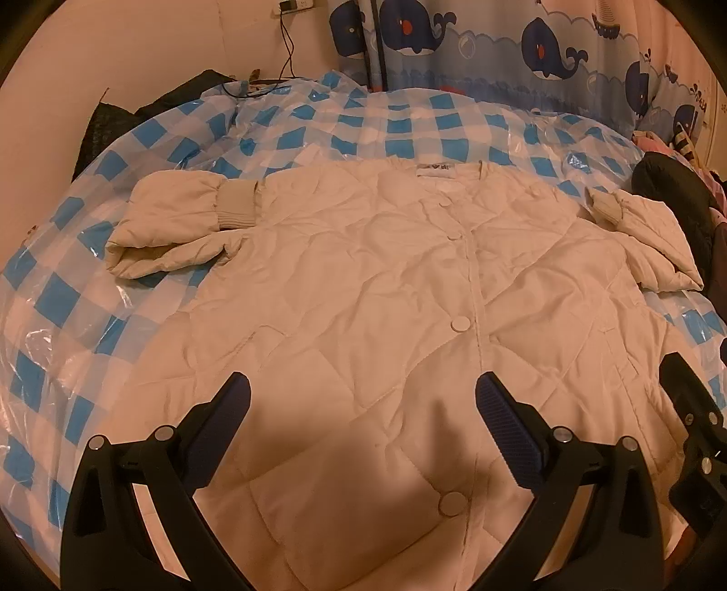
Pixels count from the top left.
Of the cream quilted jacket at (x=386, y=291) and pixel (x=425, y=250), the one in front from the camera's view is the cream quilted jacket at (x=386, y=291).
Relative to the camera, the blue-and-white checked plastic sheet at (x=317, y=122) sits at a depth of 50 cm.
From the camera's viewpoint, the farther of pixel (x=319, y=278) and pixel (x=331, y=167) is pixel (x=331, y=167).
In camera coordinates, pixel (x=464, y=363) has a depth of 17 cm.
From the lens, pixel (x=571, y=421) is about 12 cm away.
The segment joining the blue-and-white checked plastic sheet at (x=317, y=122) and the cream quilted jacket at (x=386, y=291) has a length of 46 cm.
